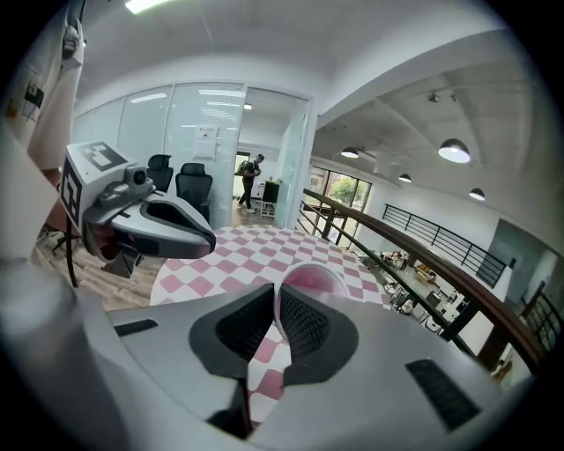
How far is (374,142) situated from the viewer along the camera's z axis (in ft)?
13.216

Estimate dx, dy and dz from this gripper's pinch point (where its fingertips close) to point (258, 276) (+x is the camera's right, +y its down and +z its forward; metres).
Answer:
(-0.067, 0.157, 0.378)

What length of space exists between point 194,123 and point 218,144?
53.3 cm

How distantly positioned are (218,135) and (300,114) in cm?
145.2

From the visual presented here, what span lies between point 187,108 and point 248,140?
2745 mm

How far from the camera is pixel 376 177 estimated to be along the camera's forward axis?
5.367 m

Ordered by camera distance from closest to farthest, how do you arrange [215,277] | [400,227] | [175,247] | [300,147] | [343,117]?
[175,247]
[215,277]
[300,147]
[343,117]
[400,227]

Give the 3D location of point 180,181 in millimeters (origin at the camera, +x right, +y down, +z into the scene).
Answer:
(-1303, -534, 1517)

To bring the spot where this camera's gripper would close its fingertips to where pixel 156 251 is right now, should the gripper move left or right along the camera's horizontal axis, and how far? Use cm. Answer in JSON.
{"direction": "left", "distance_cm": 10.8}

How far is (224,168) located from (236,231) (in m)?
1.587

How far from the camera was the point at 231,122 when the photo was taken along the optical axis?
67.99 inches

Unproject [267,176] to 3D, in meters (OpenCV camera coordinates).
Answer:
(-0.377, -1.591, 4.645)

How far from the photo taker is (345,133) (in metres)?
4.191

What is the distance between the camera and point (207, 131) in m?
1.700

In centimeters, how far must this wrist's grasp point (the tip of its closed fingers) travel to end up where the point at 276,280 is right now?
40.7

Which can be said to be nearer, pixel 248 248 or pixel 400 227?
pixel 248 248

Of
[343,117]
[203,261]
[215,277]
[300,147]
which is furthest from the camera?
[343,117]

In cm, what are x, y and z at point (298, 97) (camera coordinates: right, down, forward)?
(32.1, -195.8, 165.8)

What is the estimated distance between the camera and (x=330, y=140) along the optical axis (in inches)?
180.63

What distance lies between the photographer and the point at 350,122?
11.357 ft

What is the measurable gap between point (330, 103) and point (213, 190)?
2.218 m

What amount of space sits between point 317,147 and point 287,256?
5279 millimetres

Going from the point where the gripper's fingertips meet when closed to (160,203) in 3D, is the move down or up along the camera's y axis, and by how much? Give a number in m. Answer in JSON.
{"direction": "up", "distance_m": 0.073}

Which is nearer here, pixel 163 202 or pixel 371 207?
pixel 163 202

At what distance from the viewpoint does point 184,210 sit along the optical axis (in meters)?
0.139

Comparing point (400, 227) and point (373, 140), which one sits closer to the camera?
point (373, 140)

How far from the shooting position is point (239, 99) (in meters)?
1.594
